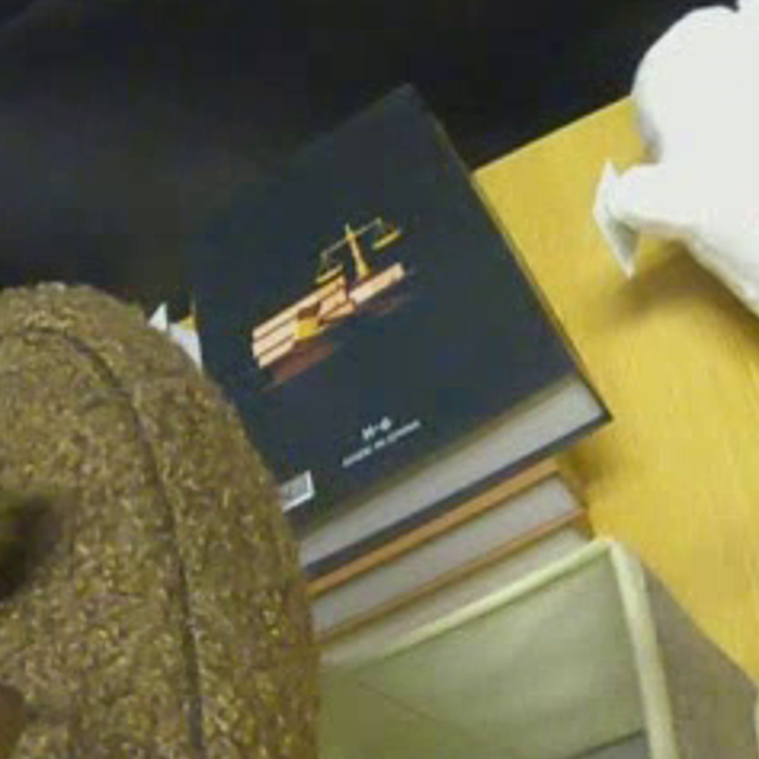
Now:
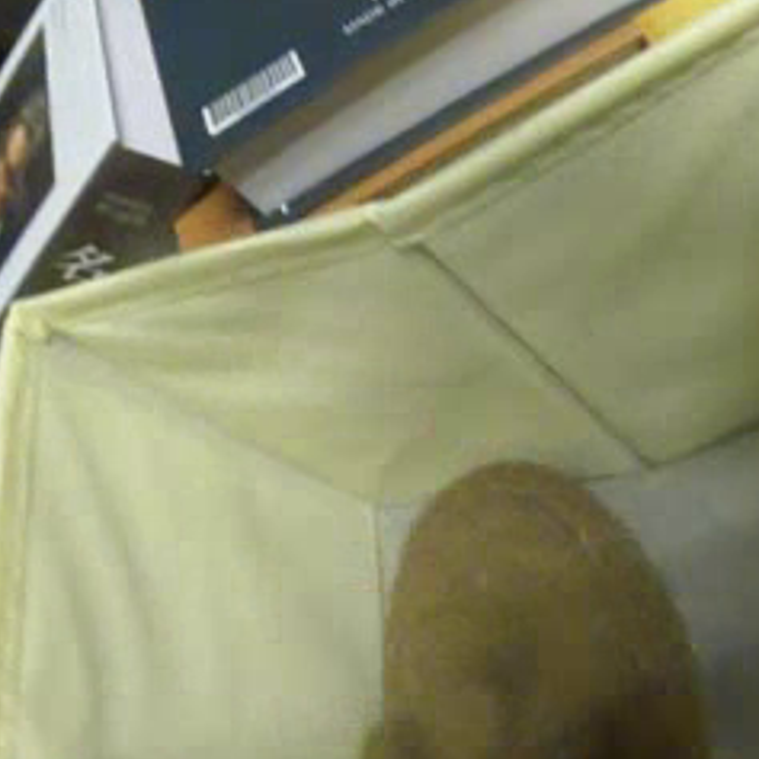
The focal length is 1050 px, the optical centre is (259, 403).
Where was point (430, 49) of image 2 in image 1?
[399, 484]
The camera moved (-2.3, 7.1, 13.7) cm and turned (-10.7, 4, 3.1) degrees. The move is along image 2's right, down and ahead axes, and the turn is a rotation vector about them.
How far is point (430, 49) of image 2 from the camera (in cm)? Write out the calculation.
Match in image 1: (399, 484)
Lens distortion: too large to triangulate
Depth ≈ 28.6 cm
